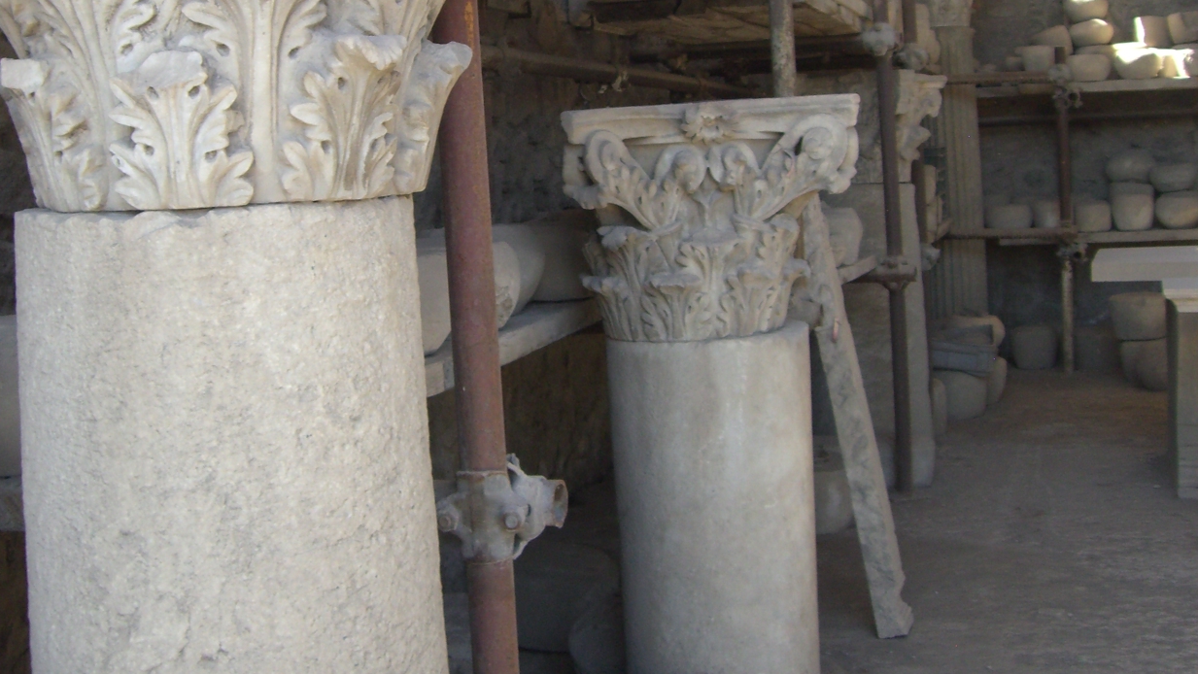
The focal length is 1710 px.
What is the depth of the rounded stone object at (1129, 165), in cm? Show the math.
Opposite edges: (1105, 163), (1154, 163)
Actual span ≈ 22.7 cm
Span in the image = 1154 - 1105 = 49 px
Distance = focal length · actual span / span in the image = 1710 · 22.7 / 49 = 792.2 cm
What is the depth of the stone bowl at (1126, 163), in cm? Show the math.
Opposite edges: (1105, 164), (1153, 164)
Actual span ≈ 22.4 cm
Span in the image = 1153 - 1105 = 48 px
Distance = focal length · actual span / span in the image = 1710 · 22.4 / 48 = 798.0 cm
